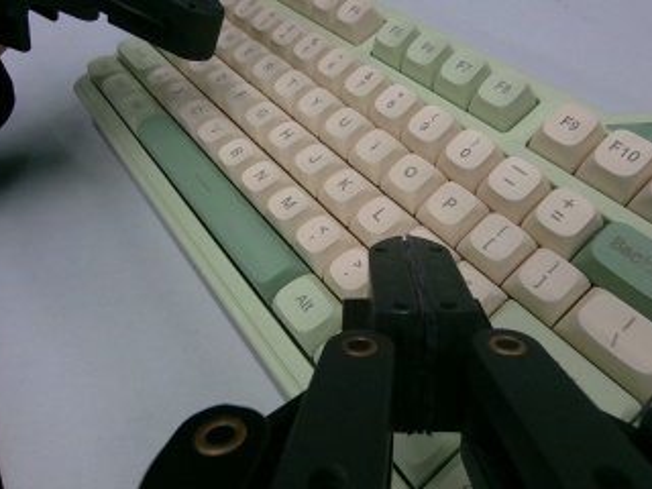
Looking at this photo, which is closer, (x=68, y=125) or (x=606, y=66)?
(x=606, y=66)

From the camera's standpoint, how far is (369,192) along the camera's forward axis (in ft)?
0.505

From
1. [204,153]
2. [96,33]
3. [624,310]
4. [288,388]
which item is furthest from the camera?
[96,33]

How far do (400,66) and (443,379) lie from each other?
0.150 m

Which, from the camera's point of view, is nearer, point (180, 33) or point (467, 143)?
point (467, 143)

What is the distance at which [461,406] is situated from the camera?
2.77 inches

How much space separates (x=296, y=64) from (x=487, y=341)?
173 millimetres

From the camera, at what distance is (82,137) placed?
0.265 m

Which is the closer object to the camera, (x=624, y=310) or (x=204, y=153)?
(x=624, y=310)

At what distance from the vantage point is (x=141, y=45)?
0.245 metres

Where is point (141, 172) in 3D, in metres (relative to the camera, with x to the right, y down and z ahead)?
(-0.080, -0.031, 0.200)

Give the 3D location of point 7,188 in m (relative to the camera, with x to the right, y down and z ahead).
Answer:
(-0.172, -0.030, 0.255)

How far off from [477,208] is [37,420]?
176mm

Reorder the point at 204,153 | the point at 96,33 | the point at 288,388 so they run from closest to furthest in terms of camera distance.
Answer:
the point at 288,388 → the point at 204,153 → the point at 96,33

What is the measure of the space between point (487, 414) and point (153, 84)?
8.62 inches

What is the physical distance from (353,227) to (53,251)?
0.153 m

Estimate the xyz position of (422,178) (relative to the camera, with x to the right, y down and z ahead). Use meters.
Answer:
(0.033, -0.023, 0.149)

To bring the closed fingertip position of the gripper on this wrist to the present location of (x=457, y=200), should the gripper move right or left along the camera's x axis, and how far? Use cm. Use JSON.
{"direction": "right", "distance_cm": 2.4}

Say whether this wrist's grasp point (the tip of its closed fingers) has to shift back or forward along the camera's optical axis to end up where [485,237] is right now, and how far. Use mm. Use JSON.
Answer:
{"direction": "forward", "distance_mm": 20}

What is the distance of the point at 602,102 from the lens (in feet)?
0.608

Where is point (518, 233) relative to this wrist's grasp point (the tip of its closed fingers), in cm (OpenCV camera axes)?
(3.9, -1.0, 1.7)

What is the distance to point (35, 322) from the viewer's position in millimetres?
198

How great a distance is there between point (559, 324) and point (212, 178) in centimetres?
13.3

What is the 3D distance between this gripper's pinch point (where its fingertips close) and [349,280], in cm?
2.9

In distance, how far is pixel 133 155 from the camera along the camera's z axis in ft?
0.677

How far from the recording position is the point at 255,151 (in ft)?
0.589

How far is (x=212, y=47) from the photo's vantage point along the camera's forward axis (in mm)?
182
